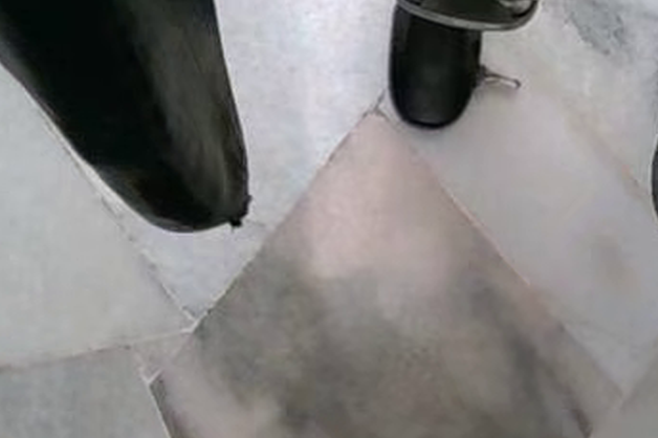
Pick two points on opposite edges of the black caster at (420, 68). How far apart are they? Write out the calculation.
True size ≈ 6.7 cm
Opposite edges: (389, 66), (478, 73)
Size in the image = √((478 - 389)² + (73 - 66)²) = 89 px
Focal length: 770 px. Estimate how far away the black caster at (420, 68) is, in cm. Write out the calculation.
Depth = focal length · true size / size in the image = 770 · 6.7 / 89 = 58.0 cm
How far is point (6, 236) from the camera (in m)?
0.62
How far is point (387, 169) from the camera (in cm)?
61.9
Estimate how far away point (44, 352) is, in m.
0.62
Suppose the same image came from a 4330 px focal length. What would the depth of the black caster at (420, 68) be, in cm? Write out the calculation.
Depth = focal length · true size / size in the image = 4330 · 6.7 / 89 = 326.0 cm
